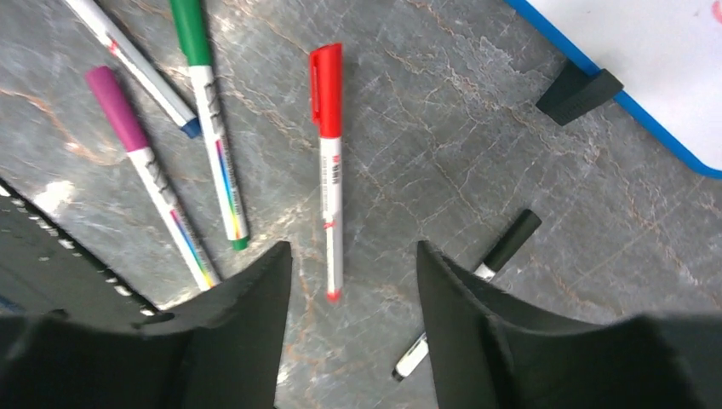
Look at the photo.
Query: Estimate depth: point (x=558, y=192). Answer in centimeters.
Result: 21.6
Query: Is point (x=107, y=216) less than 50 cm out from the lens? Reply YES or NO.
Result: YES
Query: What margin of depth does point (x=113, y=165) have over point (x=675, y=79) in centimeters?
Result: 4.0
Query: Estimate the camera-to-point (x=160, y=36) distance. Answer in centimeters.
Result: 18.0
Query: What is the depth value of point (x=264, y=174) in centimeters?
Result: 20.5
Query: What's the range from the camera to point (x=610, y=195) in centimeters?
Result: 21.7
